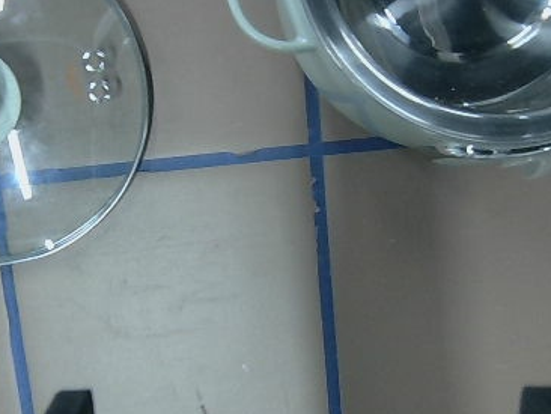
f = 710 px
Q1. Estimate depth: the point at [80, 2]. Answer in cm. Digits only.
A1. 50.0

Q2. Work out how far the point at [151, 167] is from the camera's viewpoint. Answer in cm. Digits only.
A2. 51.5

Q3. how far away is the point at [434, 334] from the camera in this shot
Answer in cm. Digits only.
A3. 53.5

Q4. How far is the point at [429, 88] from me, looking through this camera? Answer in cm. Digits only.
A4. 45.5

Q5. How far is the point at [203, 228] from where the picture was taken? Answer in cm. Digits only.
A5. 52.1

